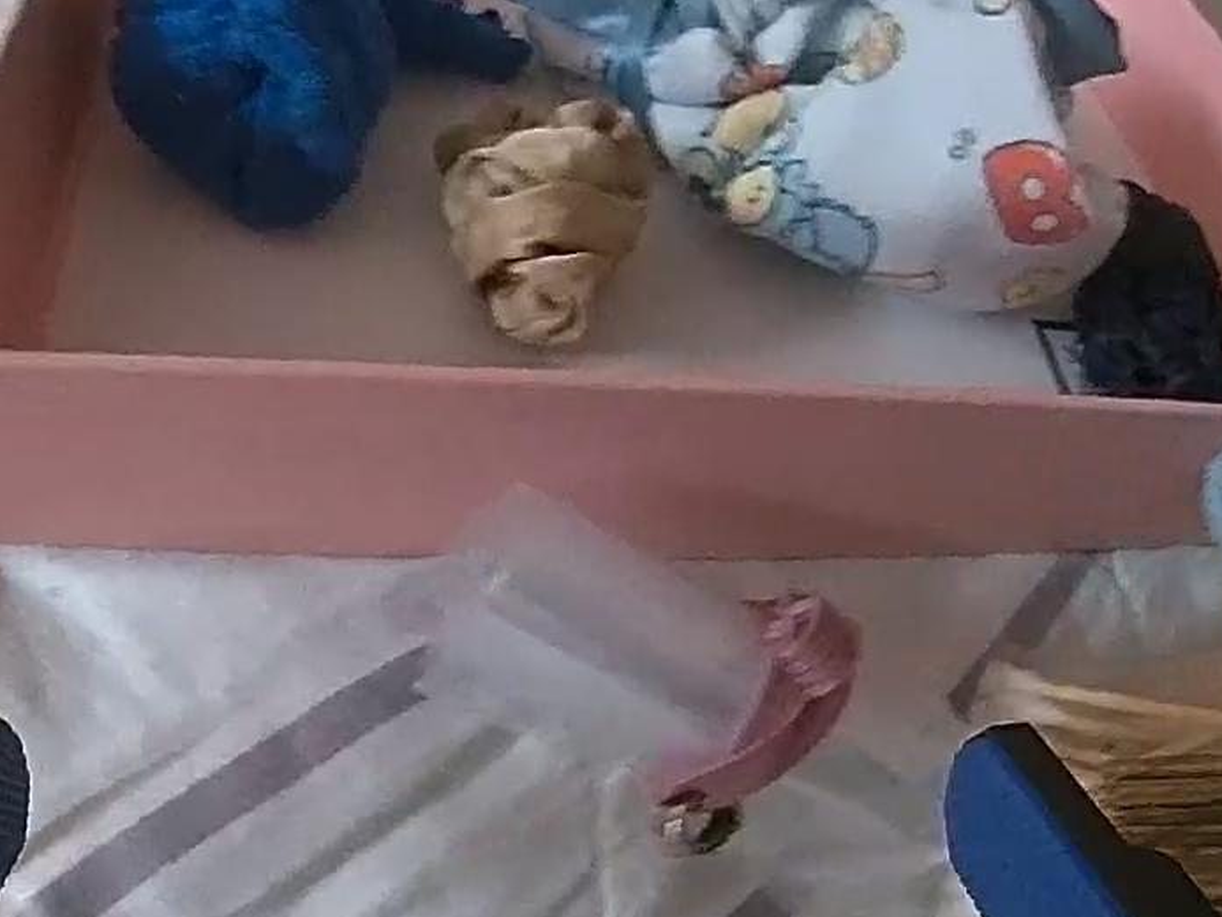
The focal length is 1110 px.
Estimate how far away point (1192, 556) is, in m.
0.202
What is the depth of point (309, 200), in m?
0.206
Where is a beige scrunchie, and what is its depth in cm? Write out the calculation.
Location: (542, 223)
Endpoints: (449, 232), (646, 217)
Size in the image = √((646 - 449)² + (232 - 217)²) = 198 px
Real size ≈ 3.6 cm
Distance = focal length × real size / size in the image = 1110 × 3.6 / 198 = 20.2 cm
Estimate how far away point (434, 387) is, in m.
0.145
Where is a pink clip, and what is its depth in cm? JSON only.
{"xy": [762, 734], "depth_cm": 13.7}
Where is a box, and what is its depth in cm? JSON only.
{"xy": [533, 452], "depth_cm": 15.9}
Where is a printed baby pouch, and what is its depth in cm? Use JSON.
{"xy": [886, 134], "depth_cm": 18.0}
